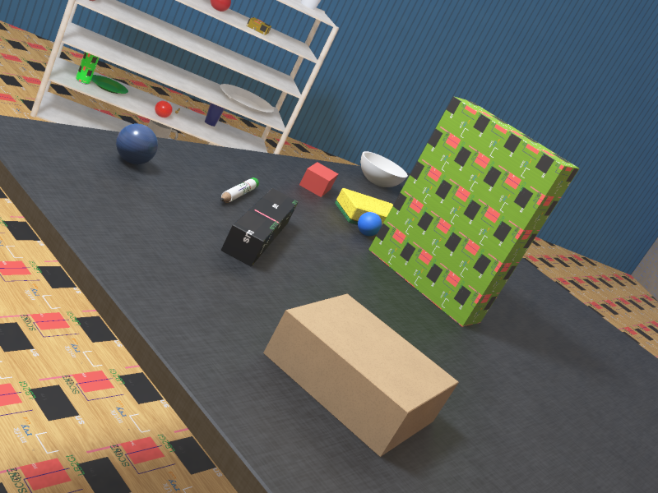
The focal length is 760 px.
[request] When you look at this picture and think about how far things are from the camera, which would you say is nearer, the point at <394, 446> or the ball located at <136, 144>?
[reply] The point at <394, 446>
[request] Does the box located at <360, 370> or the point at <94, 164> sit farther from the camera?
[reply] The point at <94, 164>
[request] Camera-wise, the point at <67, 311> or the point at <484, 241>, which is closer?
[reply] The point at <484, 241>
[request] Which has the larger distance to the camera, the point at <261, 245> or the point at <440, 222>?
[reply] The point at <440, 222>
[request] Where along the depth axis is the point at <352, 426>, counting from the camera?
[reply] 74.6 centimetres
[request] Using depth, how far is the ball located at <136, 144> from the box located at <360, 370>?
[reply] 49.4 centimetres
